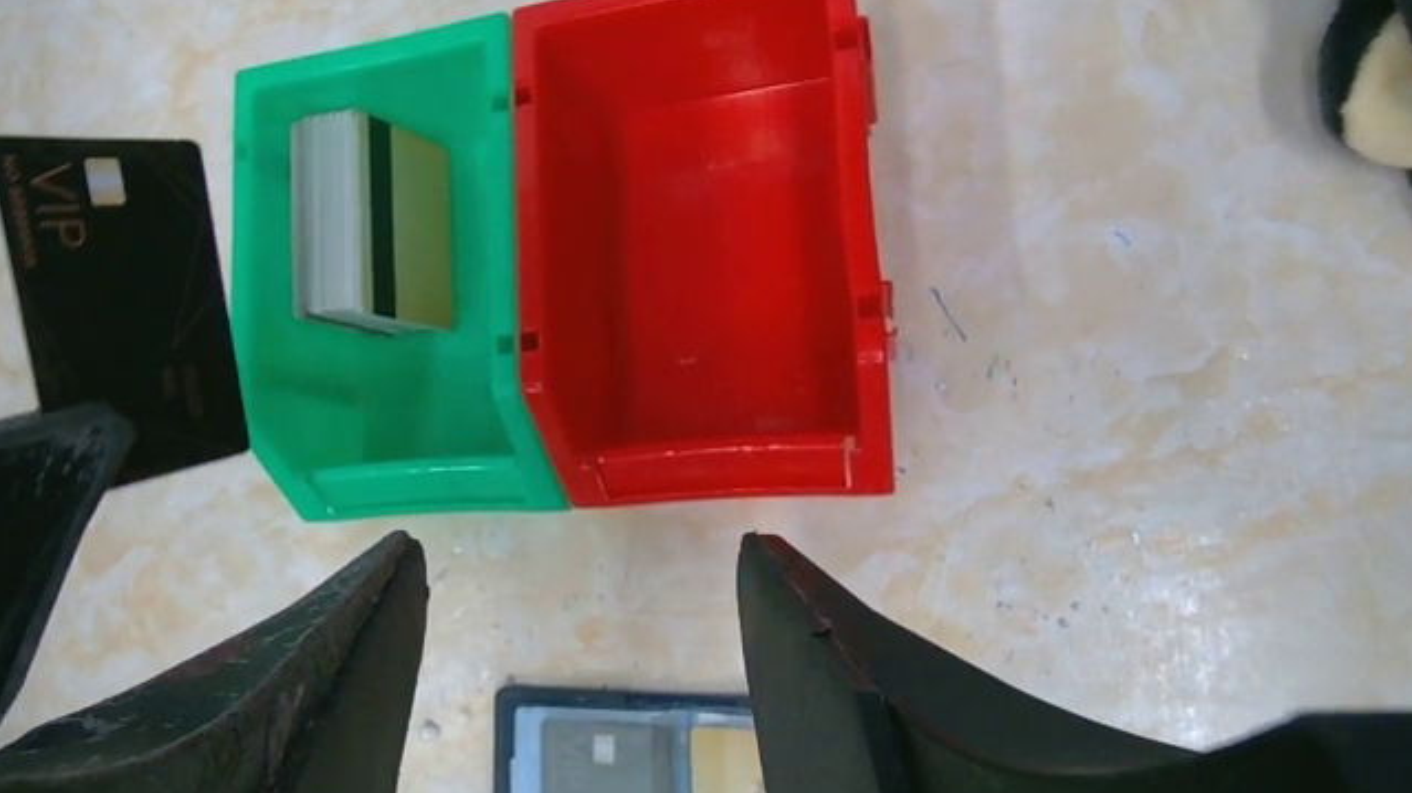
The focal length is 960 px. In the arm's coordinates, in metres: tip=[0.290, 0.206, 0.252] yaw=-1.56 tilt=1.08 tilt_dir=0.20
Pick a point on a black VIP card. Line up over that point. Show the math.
Black VIP card: at (113, 294)
Going straight down, the gripper lands at: (790, 576)
Offset right in the image ≈ -0.128 m
Offset up in the image ≈ 0.061 m
Image right, in the arm's axes = (cos(yaw), sin(yaw)) = (cos(-1.56), sin(-1.56)) = (0.011, -1.000)
Image up, in the arm's axes = (-sin(yaw), cos(yaw)) = (1.000, 0.011)
Move = offset right × image right + offset up × image up = -0.128 × (0.011, -1.000) + 0.061 × (1.000, 0.011) = (0.060, 0.129) m
Target = tip + move = (0.290, 0.206) + (0.060, 0.129) = (0.350, 0.335) m
Length of the move = √(0.060² + 0.129²) = 0.142 m
Lined up before the move (within 0.02 m)? 0.142 ≥ 0.02, so no
